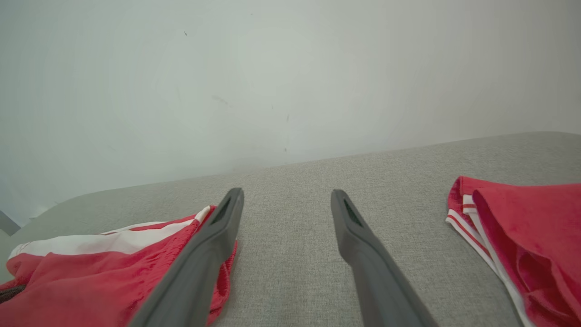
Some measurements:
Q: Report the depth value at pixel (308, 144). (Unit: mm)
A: Depth: 624mm.
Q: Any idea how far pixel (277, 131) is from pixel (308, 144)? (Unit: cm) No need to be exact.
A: I get 10cm.
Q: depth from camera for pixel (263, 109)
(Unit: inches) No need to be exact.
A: It's roughly 23in from the lens.
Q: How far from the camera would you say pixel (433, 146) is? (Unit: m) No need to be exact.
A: Approximately 0.34m.
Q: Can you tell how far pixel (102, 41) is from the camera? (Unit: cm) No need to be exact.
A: The depth is 53cm.
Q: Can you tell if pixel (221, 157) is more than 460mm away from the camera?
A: yes
